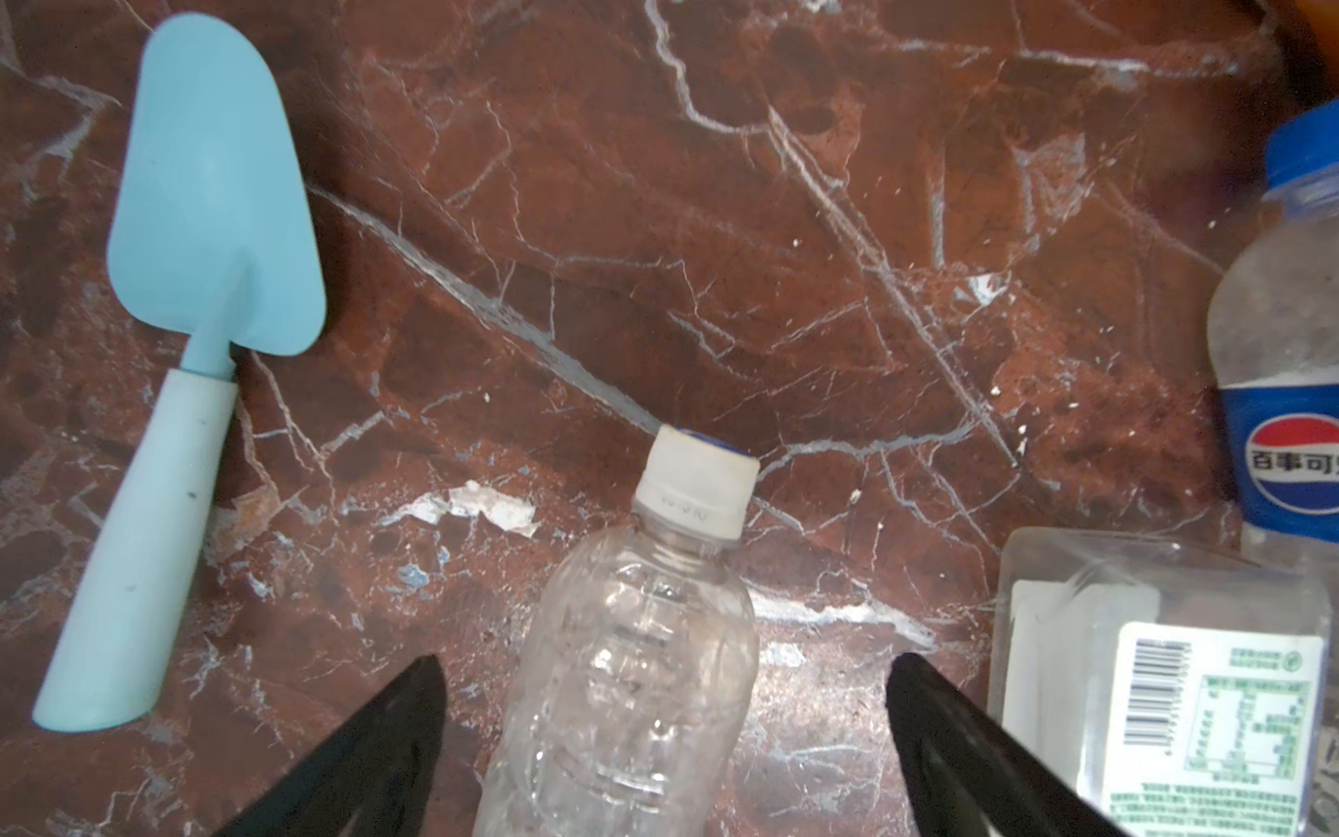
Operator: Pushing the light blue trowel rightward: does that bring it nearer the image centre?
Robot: yes
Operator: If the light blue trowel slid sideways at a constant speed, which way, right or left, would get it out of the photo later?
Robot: right
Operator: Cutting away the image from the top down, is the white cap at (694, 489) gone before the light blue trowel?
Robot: no
